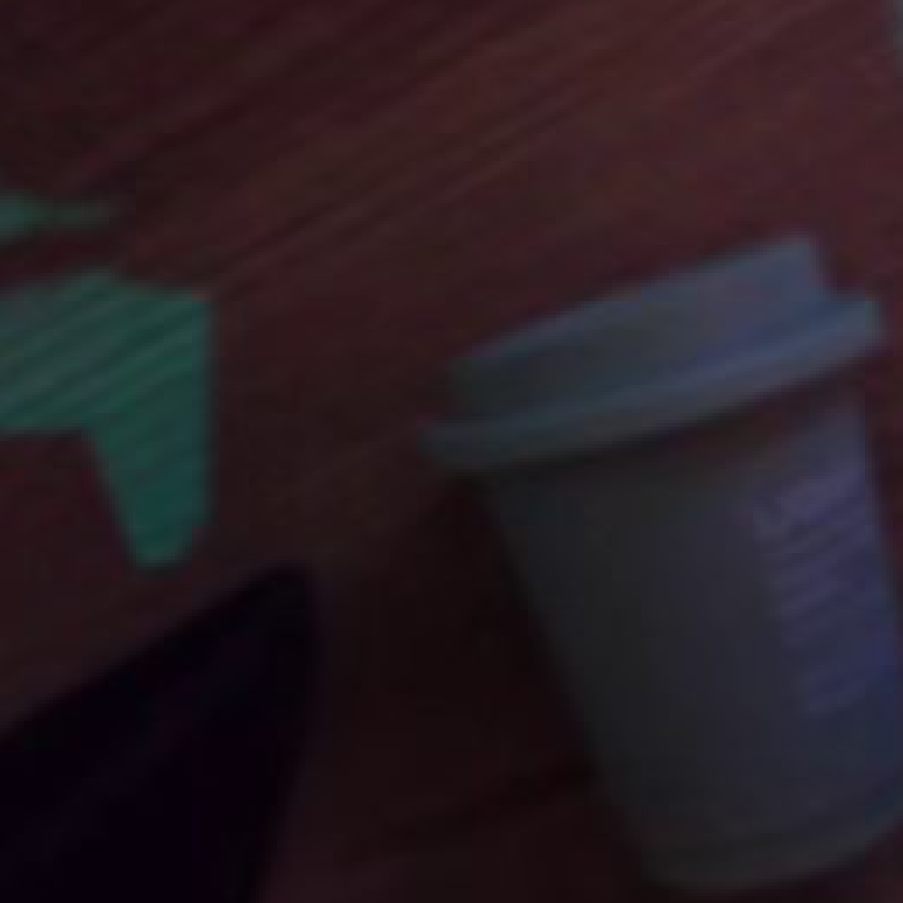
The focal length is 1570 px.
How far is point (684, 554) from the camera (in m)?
0.110
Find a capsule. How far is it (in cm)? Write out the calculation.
Position in the image: (712, 575)
Edge pixels: (611, 294), (882, 836)
Apparent size = √((882 − 611)² + (836 − 294)²) = 606 px
Real size ≈ 4.4 cm
Distance = focal length × real size ÷ apparent size = 1570 × 4.4 ÷ 606 = 11.4 cm
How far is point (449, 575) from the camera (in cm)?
13.7
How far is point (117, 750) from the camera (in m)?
0.096
